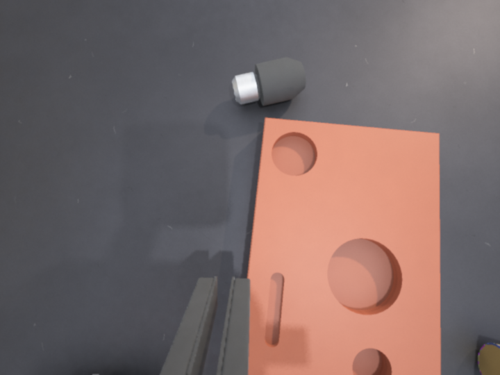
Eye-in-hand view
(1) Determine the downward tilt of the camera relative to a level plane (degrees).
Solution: Roughly 79 deg
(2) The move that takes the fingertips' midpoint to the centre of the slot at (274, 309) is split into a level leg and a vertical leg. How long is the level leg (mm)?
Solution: Roughly 23 mm
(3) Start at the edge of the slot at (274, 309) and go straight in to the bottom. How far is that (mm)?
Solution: Roughly 3 mm
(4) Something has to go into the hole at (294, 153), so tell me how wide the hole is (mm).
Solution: Roughly 23 mm
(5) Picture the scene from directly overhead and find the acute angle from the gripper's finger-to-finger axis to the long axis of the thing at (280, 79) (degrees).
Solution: Roughly 14 deg
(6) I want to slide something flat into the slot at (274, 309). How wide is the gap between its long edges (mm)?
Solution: Roughly 6 mm
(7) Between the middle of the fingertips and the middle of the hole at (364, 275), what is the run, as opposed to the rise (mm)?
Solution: Roughly 60 mm
